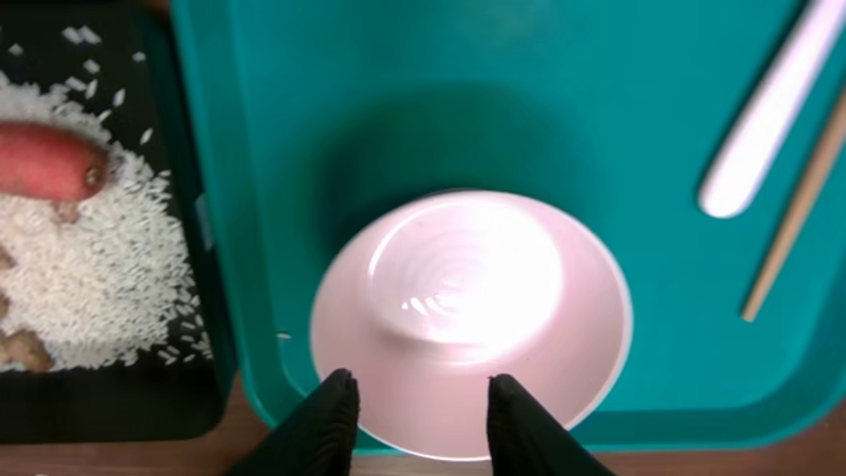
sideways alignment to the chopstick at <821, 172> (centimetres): 17 right
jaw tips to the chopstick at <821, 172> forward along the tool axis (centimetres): 11
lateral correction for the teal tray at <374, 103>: left
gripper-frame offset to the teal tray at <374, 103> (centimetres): 2 left, then 4 up, then 11 forward
